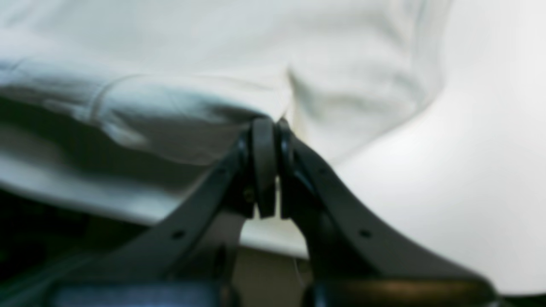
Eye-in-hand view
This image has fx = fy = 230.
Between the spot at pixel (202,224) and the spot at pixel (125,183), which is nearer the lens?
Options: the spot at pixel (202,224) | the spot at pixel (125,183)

the spot at pixel (202,224)

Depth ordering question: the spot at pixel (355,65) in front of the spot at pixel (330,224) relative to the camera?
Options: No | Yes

No

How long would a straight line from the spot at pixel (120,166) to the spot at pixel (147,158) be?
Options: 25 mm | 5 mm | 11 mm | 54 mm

25 mm

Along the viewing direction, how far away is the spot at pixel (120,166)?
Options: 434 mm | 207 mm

207 mm

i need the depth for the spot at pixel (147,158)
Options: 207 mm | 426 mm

207 mm

